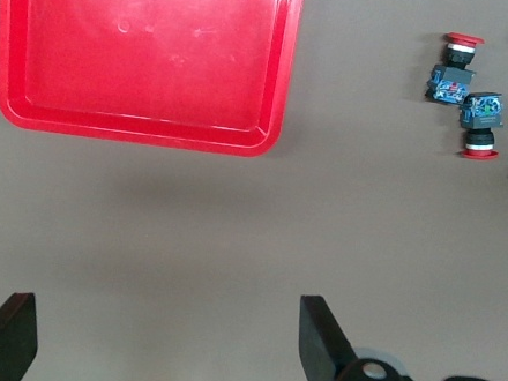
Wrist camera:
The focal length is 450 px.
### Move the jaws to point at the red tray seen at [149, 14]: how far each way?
46mm to the left, 171mm up

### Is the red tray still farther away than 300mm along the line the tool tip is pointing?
Yes

